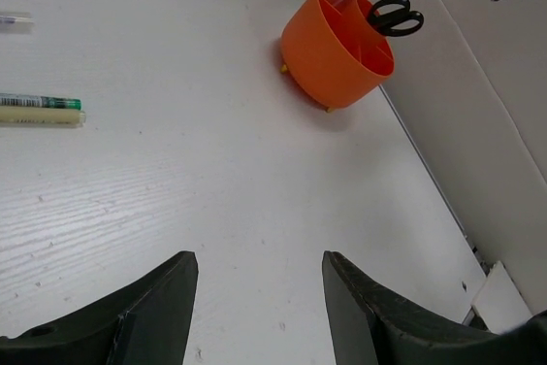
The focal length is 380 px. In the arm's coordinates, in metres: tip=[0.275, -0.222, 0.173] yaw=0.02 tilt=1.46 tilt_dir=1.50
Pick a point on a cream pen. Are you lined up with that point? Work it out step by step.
Cream pen: pixel (20, 118)
Spot straight below the gripper: (124, 338)
Offset right in the image ~ -0.106 m
Offset up in the image ~ 0.139 m
Image right, in the arm's axes = (cos(yaw), sin(yaw)) = (cos(0.02), sin(0.02)) = (1.000, 0.020)
Image up, in the arm's axes = (-sin(yaw), cos(yaw)) = (-0.020, 1.000)
Move = offset right * image right + offset up * image up = -0.106 * (1.000, 0.020) + 0.139 * (-0.020, 1.000) = (-0.109, 0.137) m
New position = tip + move = (0.275, -0.222) + (-0.109, 0.137) = (0.166, -0.085) m
Distance to move = sqrt((-0.109)**2 + 0.137**2) = 0.175 m
Lined up (within 0.02 m)? 0.175 >= 0.02, so no
